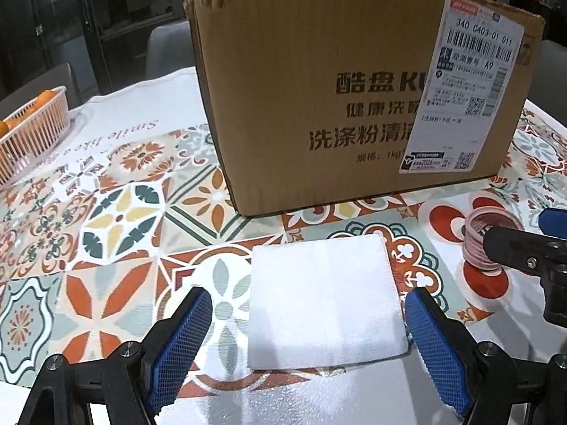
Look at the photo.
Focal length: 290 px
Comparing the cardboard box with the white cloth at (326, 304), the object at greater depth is the white cloth.
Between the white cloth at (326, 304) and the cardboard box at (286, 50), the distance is 12.9cm.
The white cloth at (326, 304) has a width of 8.1cm.
